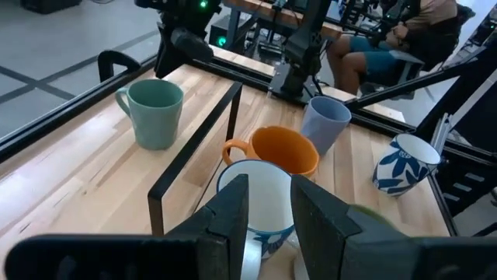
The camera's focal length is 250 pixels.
To keep a napkin apart from the patterned mug located at (411,159), which side of the photo, right or left, should it be placed on?
Answer:
Left
Which side border of the image, right or left, has less space between it and the blue-grey mug located at (152,108)?
Answer:
Left
To carry something from the handle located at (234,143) over to the patterned mug located at (411,159), which direction in the camera image does the arm travel, right or left?
Answer:
Right
Is the x-value of the orange mug located at (278,146) larger than that of the blue-grey mug located at (152,108) in the image?
Answer:
Yes
